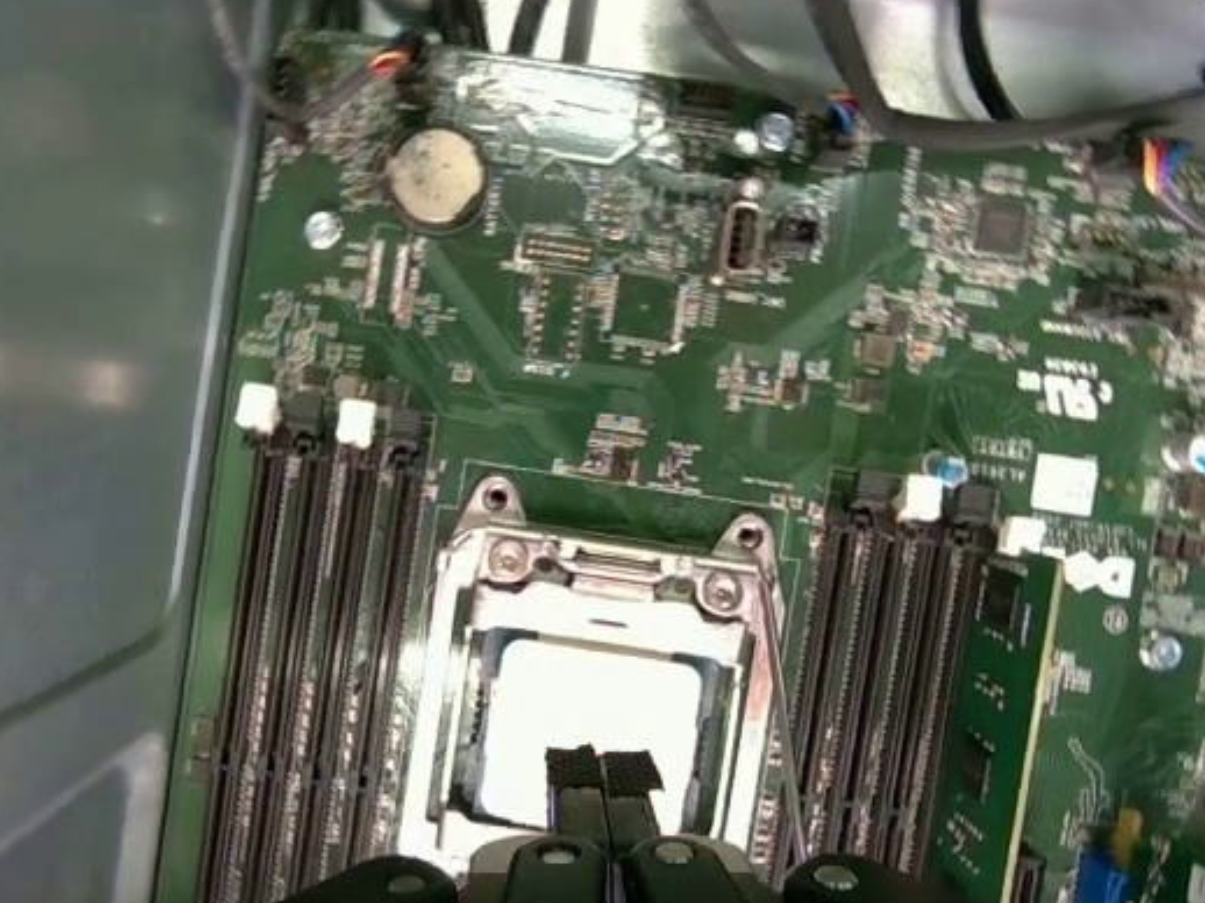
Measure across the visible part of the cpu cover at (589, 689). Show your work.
Actual size: about 7.7 cm
Edge pixels: (423, 666), (776, 716)
Size in pixels = sqrt((776 - 423)^2 + (716 - 666)^2) = 357 px
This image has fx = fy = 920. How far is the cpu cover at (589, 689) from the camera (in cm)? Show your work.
Distance from the camera = focal length * actual size / size in pixels = 920 * 7.7 / 357 = 19.8 cm
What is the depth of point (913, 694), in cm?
19.7
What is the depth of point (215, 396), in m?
0.20
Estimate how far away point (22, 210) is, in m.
0.13
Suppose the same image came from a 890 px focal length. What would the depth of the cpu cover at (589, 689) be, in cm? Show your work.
Distance from the camera = focal length * actual size / size in pixels = 890 * 7.7 / 357 = 19.2 cm
